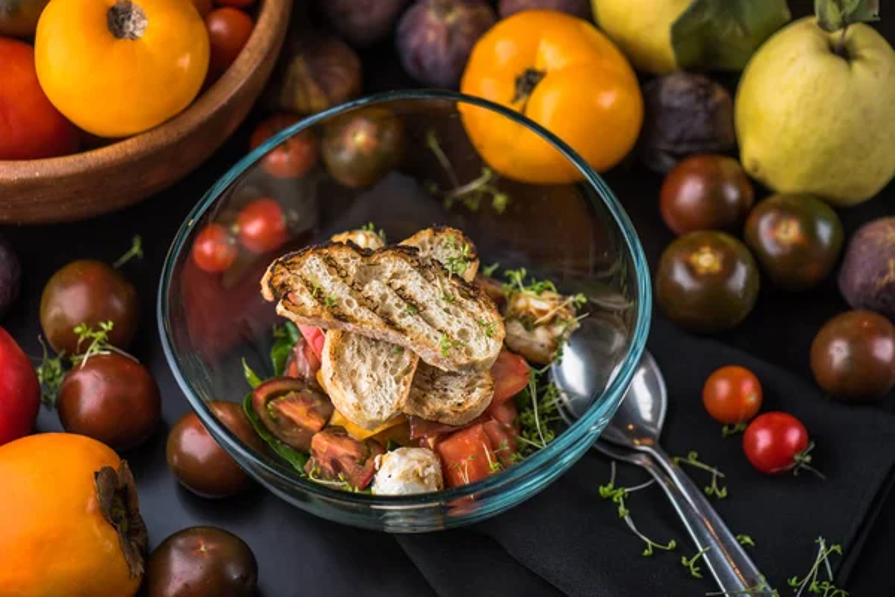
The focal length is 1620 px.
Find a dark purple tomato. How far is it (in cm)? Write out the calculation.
Pixel: (707, 281)
Endpoints: (657, 276), (757, 287)
Size in the image = √((757 − 657)² + (287 − 276)²) = 101 px
True size ≈ 4.5 cm
Distance = focal length × true size ÷ size in the image = 1620 × 4.5 ÷ 101 = 72.2 cm
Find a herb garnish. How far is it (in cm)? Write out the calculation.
Pixel: (627, 514)
Endpoints: (610, 463), (664, 549)
Size in the image = √((664 − 610)² + (549 − 463)²) = 102 px
True size ≈ 4.3 cm
Distance = focal length × true size ÷ size in the image = 1620 × 4.3 ÷ 102 = 68.3 cm
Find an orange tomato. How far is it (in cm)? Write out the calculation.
Pixel: (551, 96)
Endpoints: (467, 63), (639, 132)
Size in the image = √((639 − 467)² + (132 − 63)²) = 185 px
True size ≈ 8.7 cm
Distance = focal length × true size ÷ size in the image = 1620 × 8.7 ÷ 185 = 76.2 cm
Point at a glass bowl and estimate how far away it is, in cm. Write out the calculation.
Pixel: (404, 208)
Endpoints: (163, 333), (633, 230)
Size in the image = √((633 − 163)² + (333 − 230)²) = 481 px
True size ≈ 21.3 cm
Distance = focal length × true size ÷ size in the image = 1620 × 21.3 ÷ 481 = 71.7 cm
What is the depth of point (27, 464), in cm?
63.9
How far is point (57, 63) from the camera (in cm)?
69.0
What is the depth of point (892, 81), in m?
0.741
